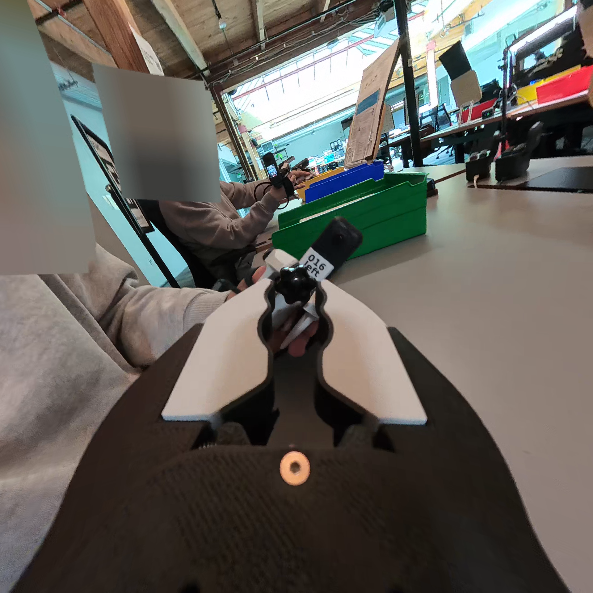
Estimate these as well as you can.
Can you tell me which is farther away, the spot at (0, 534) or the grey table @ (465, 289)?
It would be the grey table @ (465, 289).
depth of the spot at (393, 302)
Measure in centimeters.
31 centimeters, roughly.
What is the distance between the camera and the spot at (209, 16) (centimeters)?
I'd estimate 393 centimeters.
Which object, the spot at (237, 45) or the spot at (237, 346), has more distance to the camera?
Looks like the spot at (237, 45).
